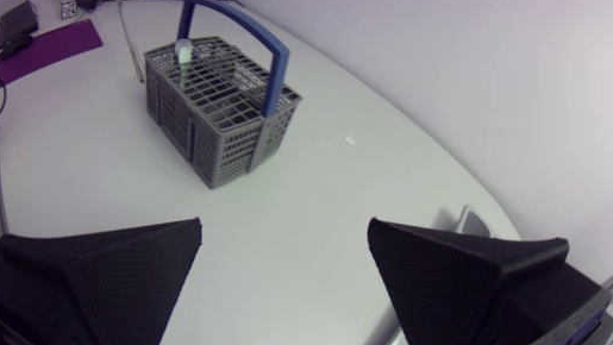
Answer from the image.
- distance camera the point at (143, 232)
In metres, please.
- I'd estimate 0.065 metres.
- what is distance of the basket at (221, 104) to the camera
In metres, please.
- Maybe 0.320 metres.
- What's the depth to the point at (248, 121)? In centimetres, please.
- It's about 30.5 centimetres away.
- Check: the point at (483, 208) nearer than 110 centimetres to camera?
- Yes.
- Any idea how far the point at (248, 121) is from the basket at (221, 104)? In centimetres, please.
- The distance is about 4.9 centimetres.
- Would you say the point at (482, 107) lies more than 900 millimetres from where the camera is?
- No.
